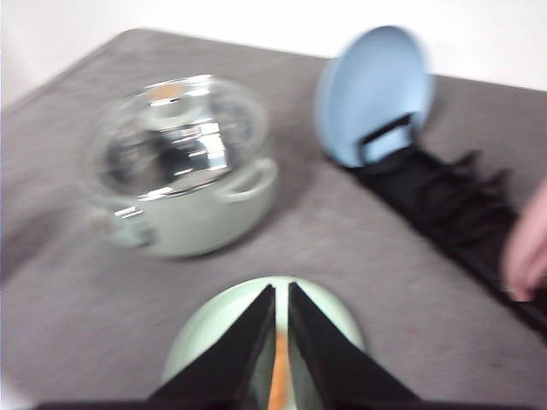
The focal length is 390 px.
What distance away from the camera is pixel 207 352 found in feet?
0.273

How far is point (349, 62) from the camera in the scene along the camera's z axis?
53.0cm

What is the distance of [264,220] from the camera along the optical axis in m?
0.567

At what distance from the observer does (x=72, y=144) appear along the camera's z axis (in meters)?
0.730

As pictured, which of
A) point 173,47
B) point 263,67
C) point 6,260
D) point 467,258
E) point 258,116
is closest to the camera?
point 467,258

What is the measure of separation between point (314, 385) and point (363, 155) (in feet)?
1.721

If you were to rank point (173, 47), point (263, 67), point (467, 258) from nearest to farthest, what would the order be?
point (467, 258) < point (263, 67) < point (173, 47)

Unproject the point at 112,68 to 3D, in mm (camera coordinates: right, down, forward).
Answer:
(-394, -316, 909)

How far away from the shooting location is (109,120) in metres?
0.541

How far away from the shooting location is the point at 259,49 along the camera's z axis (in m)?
0.901

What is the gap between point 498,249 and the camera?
49.4 centimetres

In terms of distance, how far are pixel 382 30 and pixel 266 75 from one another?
348mm

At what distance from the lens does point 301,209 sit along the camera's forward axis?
0.576 metres

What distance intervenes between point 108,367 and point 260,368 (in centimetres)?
43.9

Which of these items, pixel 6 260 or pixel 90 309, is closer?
pixel 90 309

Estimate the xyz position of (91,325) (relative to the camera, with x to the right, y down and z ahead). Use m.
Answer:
(-0.237, 0.151, 0.485)

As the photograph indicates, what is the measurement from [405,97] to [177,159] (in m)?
0.367

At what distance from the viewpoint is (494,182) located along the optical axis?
1.591 feet

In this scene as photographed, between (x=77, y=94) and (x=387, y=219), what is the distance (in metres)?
0.717

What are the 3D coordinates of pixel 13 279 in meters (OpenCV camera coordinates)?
(-0.373, 0.106, 0.541)

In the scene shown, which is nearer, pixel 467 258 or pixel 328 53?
pixel 467 258

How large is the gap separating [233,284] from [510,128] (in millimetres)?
522

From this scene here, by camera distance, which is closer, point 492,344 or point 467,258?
point 492,344
